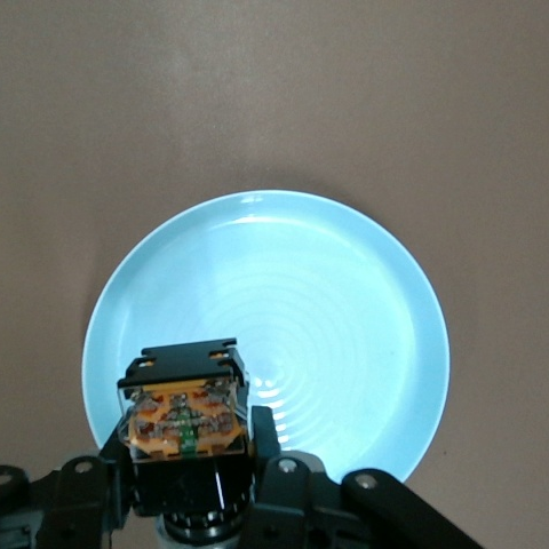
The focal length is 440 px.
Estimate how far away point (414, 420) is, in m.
0.238
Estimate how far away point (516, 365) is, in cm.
25.1
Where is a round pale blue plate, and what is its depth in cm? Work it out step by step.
Pixel: (327, 303)
Edges: (98, 304), (447, 355)
Size in the image = sqrt((447 - 98)^2 + (355 - 304)^2) = 353 px
True size: about 18.0 cm
Distance from the camera = focal length * true size / size in the image = 440 * 18.0 / 353 = 22.4 cm
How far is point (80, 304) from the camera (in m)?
0.233
